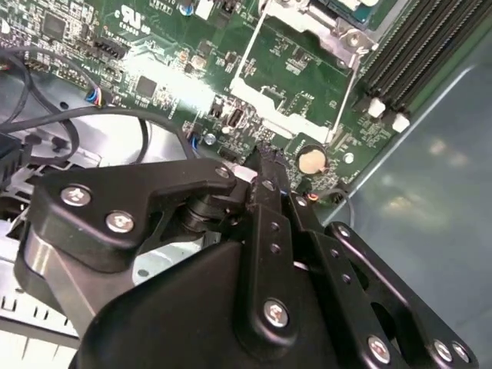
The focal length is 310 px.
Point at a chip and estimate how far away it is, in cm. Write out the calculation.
Pixel: (54, 26)
Endpoints: (51, 38), (56, 17)
Size in pixels = √((56 - 51)² + (38 - 17)²) = 22 px
True size ≈ 1.2 cm
Distance = focal length × true size / size in pixels = 310 × 1.2 / 22 = 16.9 cm
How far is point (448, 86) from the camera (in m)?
0.186
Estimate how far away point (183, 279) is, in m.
0.067
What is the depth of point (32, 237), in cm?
6.9
